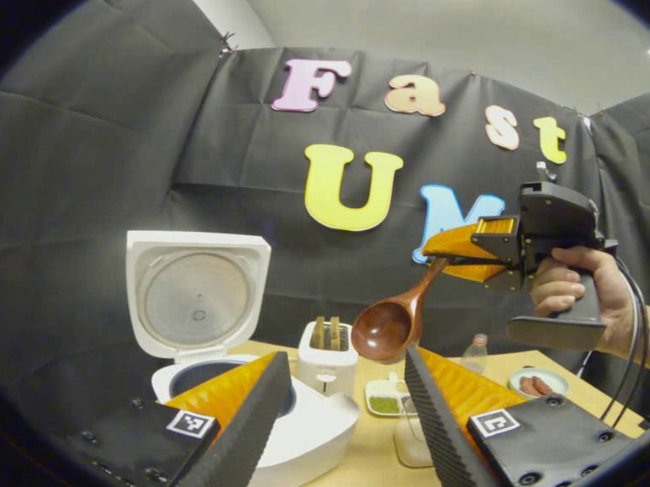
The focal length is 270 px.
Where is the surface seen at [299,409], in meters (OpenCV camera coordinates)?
(-0.043, 0.279, 0.326)

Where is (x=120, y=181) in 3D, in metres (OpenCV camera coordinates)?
(-0.659, -0.218, 0.653)

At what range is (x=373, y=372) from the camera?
2.384 feet

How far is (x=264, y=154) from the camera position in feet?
3.105

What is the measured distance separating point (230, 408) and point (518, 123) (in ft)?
4.657

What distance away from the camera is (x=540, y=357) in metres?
0.726

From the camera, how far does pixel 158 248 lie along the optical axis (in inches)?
12.76

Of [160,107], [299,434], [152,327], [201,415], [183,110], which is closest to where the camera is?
[201,415]

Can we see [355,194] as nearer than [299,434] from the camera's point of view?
No

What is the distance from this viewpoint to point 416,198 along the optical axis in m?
0.937

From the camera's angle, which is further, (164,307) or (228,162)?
(228,162)

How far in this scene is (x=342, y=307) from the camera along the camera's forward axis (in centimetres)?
96.3

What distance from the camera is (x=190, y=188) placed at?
0.939m

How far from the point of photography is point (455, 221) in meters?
0.929

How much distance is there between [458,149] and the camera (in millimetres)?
919

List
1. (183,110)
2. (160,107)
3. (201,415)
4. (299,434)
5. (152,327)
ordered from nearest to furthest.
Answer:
(201,415) → (299,434) → (152,327) → (160,107) → (183,110)

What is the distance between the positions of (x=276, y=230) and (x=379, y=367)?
640 millimetres

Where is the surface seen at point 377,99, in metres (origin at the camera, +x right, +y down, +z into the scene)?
(0.203, -0.671, 0.935)

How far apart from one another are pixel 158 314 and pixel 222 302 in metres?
0.124

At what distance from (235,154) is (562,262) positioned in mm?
1040

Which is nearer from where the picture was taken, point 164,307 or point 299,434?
point 299,434

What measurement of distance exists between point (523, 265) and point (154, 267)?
455 millimetres

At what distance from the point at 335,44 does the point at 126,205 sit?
2.662 meters
